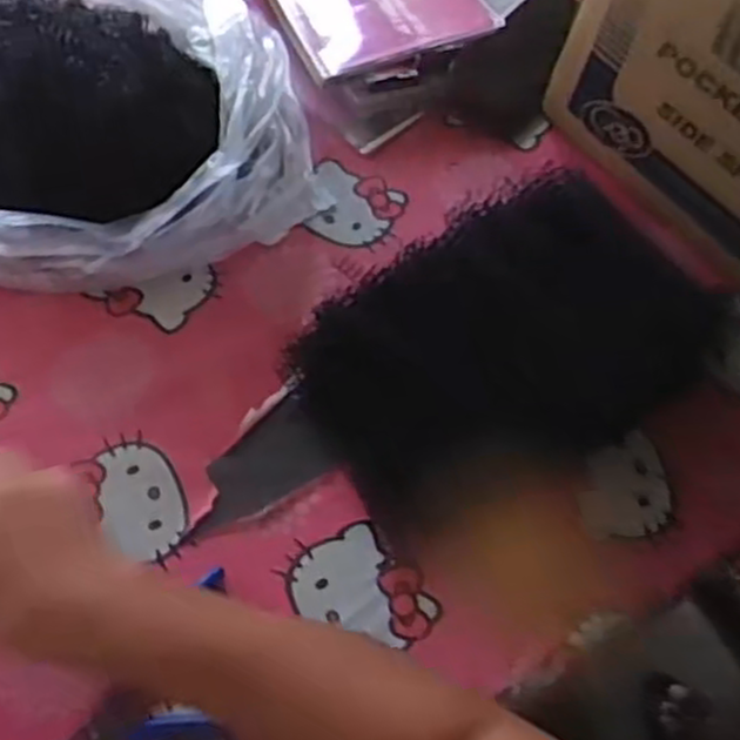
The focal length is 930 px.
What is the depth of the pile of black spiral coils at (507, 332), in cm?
60.7
